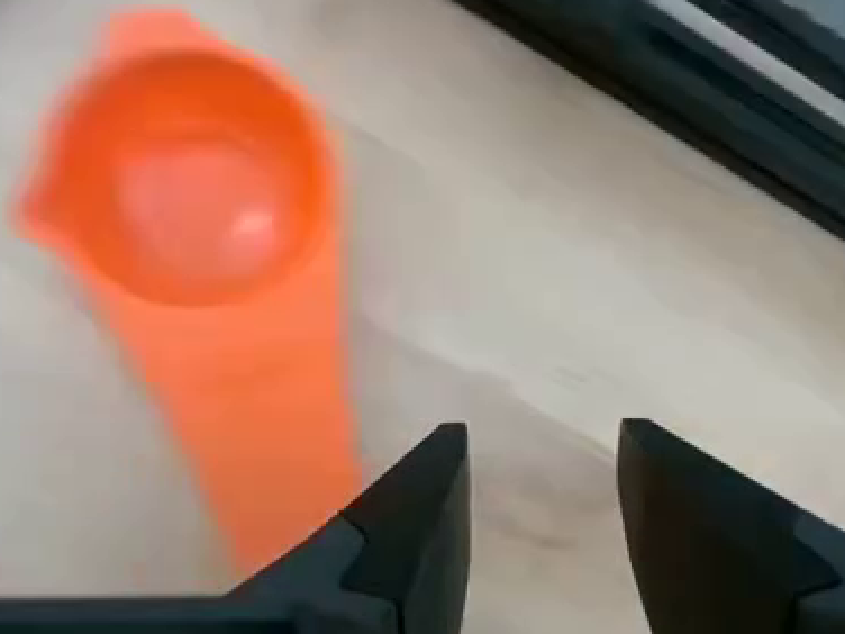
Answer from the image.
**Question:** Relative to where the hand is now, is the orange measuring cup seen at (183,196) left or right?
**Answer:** Looks like left.

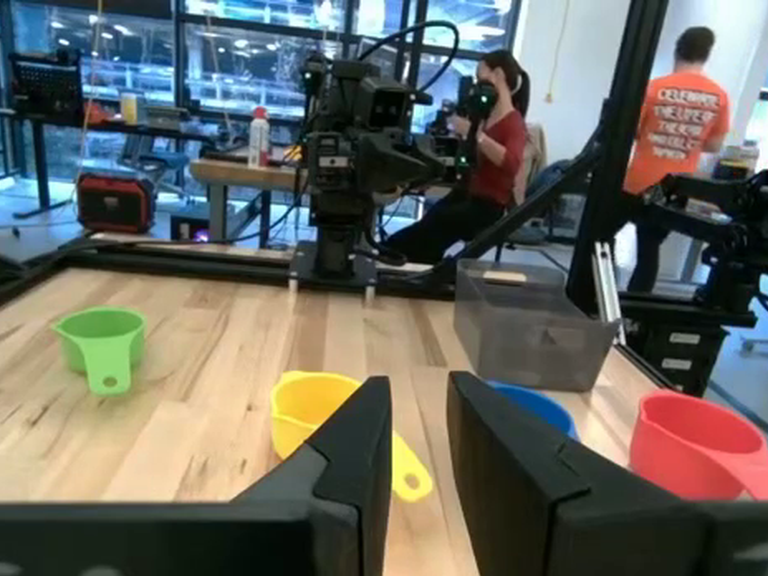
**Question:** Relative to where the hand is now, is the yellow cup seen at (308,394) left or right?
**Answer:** Looks like left.

